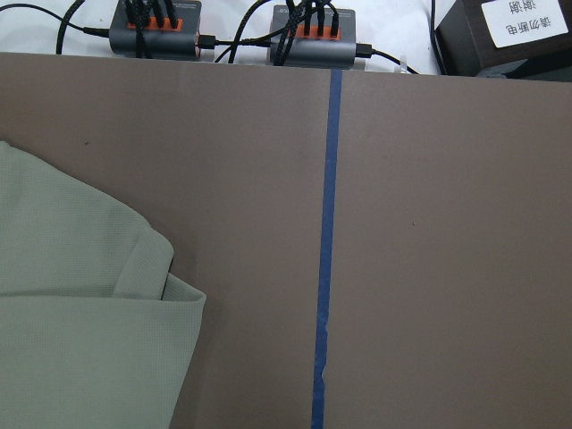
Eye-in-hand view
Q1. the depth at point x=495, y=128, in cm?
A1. 37.0 cm

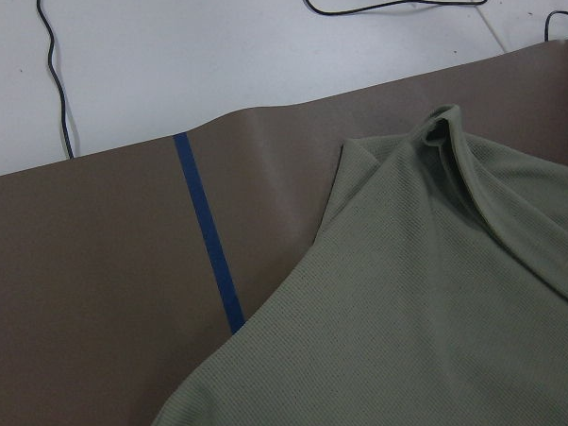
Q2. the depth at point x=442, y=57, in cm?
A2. 52.6 cm

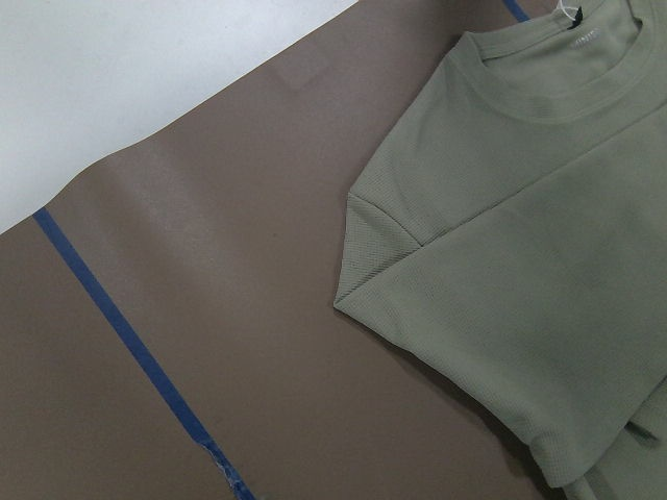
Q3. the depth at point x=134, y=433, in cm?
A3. 31.6 cm

